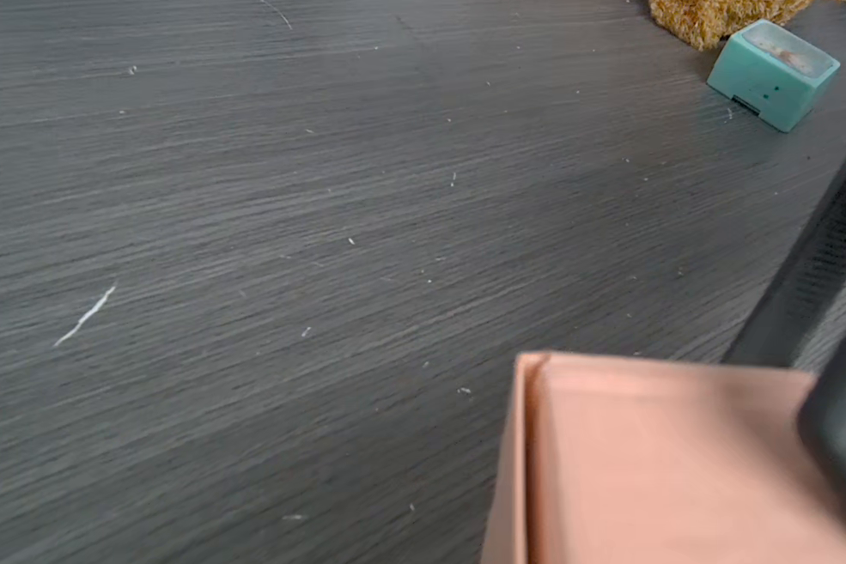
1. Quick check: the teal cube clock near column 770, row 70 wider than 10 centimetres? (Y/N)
N
